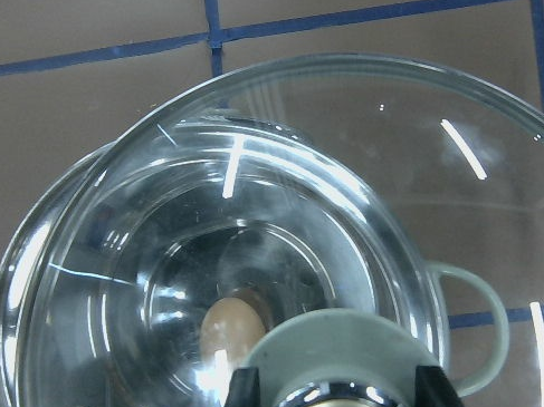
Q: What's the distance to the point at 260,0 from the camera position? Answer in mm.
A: 397 mm
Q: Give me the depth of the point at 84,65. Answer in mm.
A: 415 mm
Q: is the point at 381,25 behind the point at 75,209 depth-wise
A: Yes
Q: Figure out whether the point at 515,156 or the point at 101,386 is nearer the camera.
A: The point at 101,386
